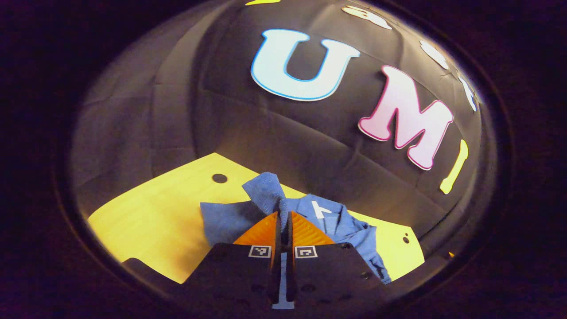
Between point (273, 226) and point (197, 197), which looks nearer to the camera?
point (273, 226)

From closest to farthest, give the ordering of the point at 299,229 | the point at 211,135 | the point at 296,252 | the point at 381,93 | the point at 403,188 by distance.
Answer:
the point at 296,252 → the point at 299,229 → the point at 381,93 → the point at 403,188 → the point at 211,135

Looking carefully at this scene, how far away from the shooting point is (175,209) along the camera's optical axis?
262mm

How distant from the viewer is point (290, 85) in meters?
0.359

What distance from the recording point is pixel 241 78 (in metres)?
0.385

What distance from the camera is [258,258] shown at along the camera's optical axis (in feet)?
0.212

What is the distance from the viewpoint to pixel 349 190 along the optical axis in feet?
1.483

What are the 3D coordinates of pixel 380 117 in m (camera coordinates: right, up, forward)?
(0.287, 0.153, 0.324)

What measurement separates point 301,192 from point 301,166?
12.2 cm

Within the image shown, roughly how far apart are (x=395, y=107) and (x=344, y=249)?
45.1cm

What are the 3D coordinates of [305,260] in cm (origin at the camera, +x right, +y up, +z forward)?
(1.3, -6.3, 6.3)

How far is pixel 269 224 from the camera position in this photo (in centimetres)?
11.8

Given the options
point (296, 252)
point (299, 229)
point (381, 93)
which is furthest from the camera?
point (381, 93)

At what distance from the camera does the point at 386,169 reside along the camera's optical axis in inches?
15.11

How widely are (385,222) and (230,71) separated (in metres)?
0.950

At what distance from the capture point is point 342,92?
33.3cm

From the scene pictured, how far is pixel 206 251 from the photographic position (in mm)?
202

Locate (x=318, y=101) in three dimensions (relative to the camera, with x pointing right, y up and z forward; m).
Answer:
(0.104, 0.204, 0.367)

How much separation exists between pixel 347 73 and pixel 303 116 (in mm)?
213

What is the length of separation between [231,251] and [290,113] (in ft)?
1.359

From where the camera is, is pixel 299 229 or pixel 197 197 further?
pixel 197 197

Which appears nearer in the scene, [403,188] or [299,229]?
[299,229]

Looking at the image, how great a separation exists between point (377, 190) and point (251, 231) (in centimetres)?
48.7
